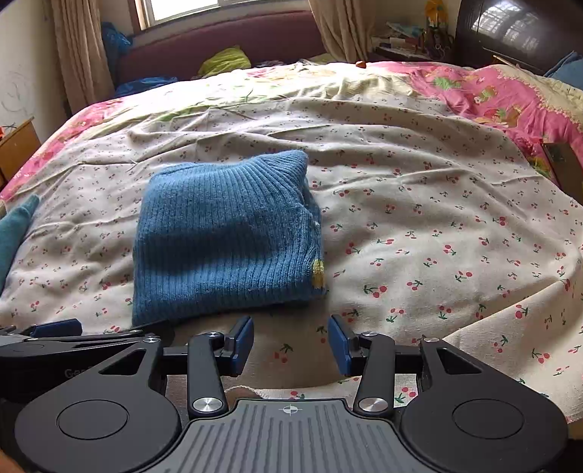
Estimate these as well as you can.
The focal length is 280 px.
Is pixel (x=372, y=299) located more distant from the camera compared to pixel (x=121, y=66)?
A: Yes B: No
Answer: B: No
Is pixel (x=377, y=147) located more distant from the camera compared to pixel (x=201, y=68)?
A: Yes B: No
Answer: B: No
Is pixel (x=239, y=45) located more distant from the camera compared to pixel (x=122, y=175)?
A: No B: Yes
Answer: B: Yes
